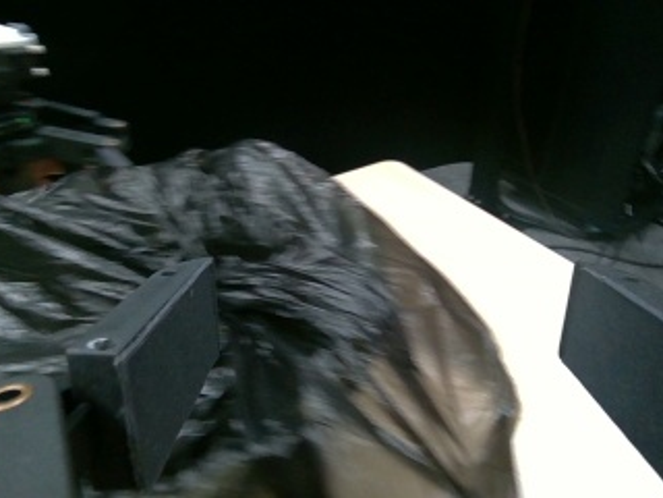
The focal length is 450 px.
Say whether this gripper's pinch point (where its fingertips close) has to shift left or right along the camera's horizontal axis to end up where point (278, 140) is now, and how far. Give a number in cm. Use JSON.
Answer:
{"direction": "left", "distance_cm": 17.5}

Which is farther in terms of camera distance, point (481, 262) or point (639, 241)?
point (639, 241)

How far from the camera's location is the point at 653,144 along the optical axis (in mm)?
1559

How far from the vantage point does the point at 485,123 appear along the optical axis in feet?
5.370

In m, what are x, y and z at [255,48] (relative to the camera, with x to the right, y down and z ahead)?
(-0.206, -0.547, 1.233)

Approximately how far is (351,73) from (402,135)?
0.326 m

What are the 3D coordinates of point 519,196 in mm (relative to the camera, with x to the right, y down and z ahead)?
(756, -213, 1789)

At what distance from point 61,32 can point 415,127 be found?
3.600ft

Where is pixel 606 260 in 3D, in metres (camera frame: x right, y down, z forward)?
(0.988, 0.041, 1.583)

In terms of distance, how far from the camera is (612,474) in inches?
11.85

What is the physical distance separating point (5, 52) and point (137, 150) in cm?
99.3

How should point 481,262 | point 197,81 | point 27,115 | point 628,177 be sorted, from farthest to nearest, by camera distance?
point 628,177, point 197,81, point 481,262, point 27,115

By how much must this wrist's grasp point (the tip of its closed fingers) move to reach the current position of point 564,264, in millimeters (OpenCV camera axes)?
(242, 10, 371)

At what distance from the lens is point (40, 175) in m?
0.314

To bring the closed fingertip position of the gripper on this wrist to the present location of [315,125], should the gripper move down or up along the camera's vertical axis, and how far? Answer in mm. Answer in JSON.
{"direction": "up", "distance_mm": 400}

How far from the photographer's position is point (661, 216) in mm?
1741

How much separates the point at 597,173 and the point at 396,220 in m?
1.305

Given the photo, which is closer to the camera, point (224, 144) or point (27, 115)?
point (27, 115)

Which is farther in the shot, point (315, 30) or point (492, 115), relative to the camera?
point (492, 115)

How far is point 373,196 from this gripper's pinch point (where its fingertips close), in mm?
527

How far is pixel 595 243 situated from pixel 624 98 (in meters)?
0.540

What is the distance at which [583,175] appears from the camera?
1577 millimetres

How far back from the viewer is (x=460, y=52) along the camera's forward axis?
5.077 ft

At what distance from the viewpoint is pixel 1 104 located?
0.299m

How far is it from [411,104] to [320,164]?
389mm

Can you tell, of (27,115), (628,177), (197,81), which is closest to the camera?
(27,115)

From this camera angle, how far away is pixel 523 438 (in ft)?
1.070
